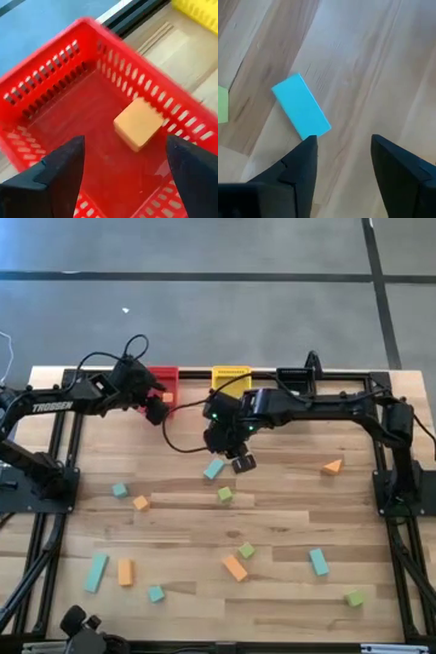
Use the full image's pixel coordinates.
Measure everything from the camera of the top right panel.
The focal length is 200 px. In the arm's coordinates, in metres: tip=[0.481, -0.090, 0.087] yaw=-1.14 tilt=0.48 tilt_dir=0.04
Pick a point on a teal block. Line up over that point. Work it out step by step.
Teal block: at (301, 113)
Spot straight below the gripper: (321, 135)
Error right in the picture ~ -0.021 m
Error up in the picture ~ 0.021 m
Picture right, in the arm's axes = (cos(yaw), sin(yaw)) = (cos(-1.14), sin(-1.14)) = (0.418, -0.909)
Picture up, in the arm's axes = (-sin(yaw), cos(yaw)) = (0.909, 0.418)
Move = error right * picture right + error up * picture up = -0.021 * (0.418, -0.909) + 0.021 * (0.909, 0.418) = (0.010, 0.028) m
Target = tip + move = (0.481, -0.090) + (0.010, 0.028) = (0.491, -0.062) m
Distance to move = sqrt(0.010**2 + 0.028**2) = 0.030 m
Lined up before moving (within 0.02 m)? 0.030 >= 0.02, so no
